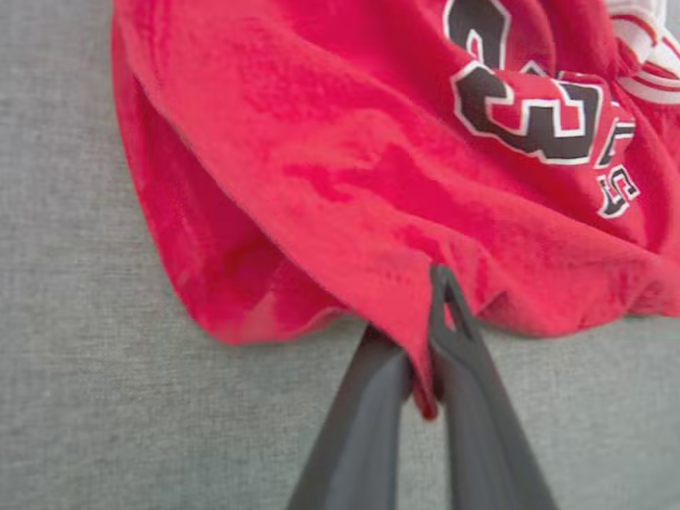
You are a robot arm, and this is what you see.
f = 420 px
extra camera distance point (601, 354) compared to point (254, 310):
5.7 cm
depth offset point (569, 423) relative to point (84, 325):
4.9 cm
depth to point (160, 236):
14.4 cm
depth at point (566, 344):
18.9 cm
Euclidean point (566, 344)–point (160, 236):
17.8 cm
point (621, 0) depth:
20.6 cm
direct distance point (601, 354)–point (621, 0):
19.4 cm
